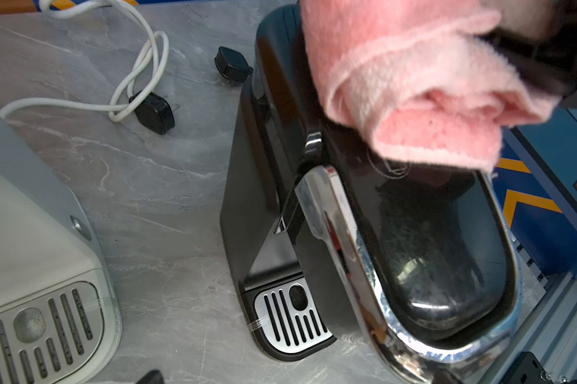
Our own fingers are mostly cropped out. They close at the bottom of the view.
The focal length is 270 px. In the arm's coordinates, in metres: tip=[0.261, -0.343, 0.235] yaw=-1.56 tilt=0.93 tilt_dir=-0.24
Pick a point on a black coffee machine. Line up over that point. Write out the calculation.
Black coffee machine: pixel (368, 243)
Where the gripper would land: (233, 368)
Gap right in the image ≈ 0.024 m
Gap up in the image ≈ 0.048 m
Image right, in the arm's axes = (cos(yaw), sin(yaw)) = (cos(-1.56), sin(-1.56)) = (0.011, -1.000)
Image up, in the arm's axes = (-sin(yaw), cos(yaw)) = (1.000, 0.011)
Move = gap right × image right + gap up × image up = 0.024 × (0.011, -1.000) + 0.048 × (1.000, 0.011) = (0.048, -0.023) m
Target = tip + move = (0.261, -0.343) + (0.048, -0.023) = (0.309, -0.366) m
Distance to move = √(0.048² + (-0.023)²) = 0.053 m
Lined up already (within 0.02 m)? 0.053 ≥ 0.02, so no
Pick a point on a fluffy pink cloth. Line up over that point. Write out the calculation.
Fluffy pink cloth: pixel (410, 81)
Where the gripper would land: (233, 368)
Gap right in the image ≈ 0.020 m
Gap up in the image ≈ 0.086 m
Image right, in the arm's axes = (cos(yaw), sin(yaw)) = (cos(-1.56), sin(-1.56)) = (0.011, -1.000)
Image up, in the arm's axes = (-sin(yaw), cos(yaw)) = (1.000, 0.011)
Move = gap right × image right + gap up × image up = 0.020 × (0.011, -1.000) + 0.086 × (1.000, 0.011) = (0.086, -0.019) m
Target = tip + move = (0.261, -0.343) + (0.086, -0.019) = (0.347, -0.362) m
Distance to move = √(0.086² + (-0.019)²) = 0.088 m
Lined up already (within 0.02 m)? 0.088 ≥ 0.02, so no
